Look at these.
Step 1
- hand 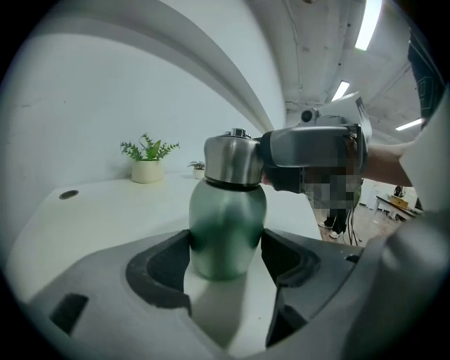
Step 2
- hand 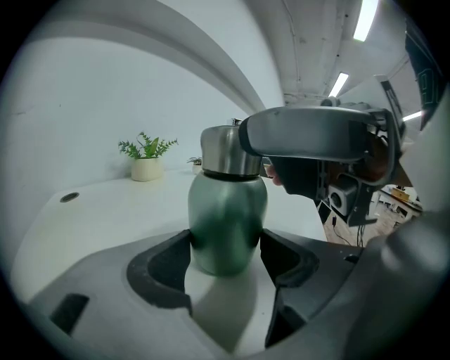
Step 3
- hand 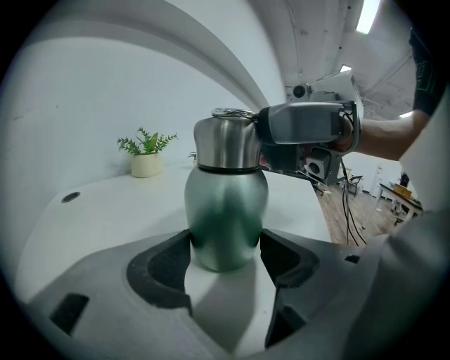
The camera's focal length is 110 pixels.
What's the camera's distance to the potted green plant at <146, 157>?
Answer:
31.3 cm
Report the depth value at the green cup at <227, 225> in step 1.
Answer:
6.5 cm
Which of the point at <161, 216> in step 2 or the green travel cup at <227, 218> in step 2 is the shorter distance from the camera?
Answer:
the green travel cup at <227, 218> in step 2
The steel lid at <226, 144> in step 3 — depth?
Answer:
5.5 cm
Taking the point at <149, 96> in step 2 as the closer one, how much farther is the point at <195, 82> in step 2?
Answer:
15.9 cm
